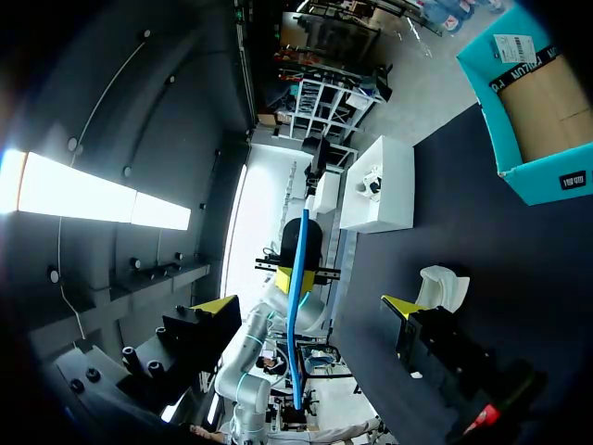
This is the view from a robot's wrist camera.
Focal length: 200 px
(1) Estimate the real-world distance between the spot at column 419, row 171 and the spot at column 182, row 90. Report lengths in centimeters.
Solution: About 362 cm
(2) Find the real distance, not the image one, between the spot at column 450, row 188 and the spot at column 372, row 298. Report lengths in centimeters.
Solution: About 53 cm
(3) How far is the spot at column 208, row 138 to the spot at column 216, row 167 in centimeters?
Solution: About 101 cm
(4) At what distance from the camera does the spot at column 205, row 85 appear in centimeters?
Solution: About 265 cm
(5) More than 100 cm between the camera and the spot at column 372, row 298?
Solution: No
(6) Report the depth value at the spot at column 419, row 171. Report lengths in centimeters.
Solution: About 57 cm
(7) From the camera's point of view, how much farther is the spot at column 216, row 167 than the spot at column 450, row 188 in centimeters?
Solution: About 422 cm
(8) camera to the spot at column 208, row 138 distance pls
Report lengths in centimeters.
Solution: About 375 cm
